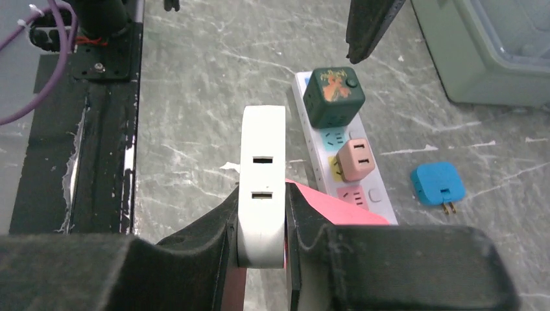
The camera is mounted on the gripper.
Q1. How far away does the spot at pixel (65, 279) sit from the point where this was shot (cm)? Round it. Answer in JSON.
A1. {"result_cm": 3}

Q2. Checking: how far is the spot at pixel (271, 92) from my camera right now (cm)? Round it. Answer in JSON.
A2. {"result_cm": 43}

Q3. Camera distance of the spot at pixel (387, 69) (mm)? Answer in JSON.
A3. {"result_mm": 488}

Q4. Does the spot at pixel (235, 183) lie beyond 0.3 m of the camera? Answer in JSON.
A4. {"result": true}

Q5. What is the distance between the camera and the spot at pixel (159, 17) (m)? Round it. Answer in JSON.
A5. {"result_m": 0.46}

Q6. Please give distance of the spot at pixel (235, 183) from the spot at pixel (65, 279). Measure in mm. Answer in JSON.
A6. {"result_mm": 330}

